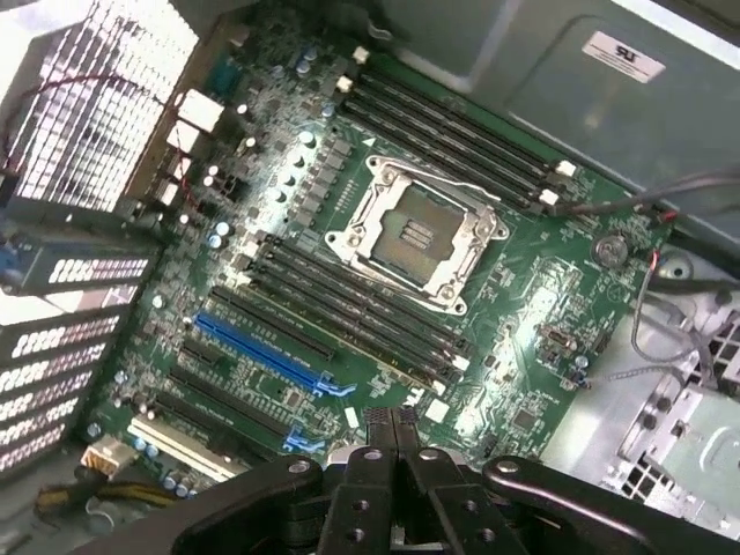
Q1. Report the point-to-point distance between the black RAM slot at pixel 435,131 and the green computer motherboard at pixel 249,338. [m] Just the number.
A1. 0.182

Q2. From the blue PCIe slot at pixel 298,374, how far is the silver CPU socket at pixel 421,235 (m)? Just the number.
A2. 0.119

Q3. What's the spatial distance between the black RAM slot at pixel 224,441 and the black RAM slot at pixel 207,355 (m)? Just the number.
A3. 0.056

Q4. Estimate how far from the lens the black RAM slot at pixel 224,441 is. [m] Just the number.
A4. 0.288

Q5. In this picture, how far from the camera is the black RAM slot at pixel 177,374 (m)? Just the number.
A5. 0.298

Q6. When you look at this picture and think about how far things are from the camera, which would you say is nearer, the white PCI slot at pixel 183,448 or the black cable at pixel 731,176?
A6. black cable

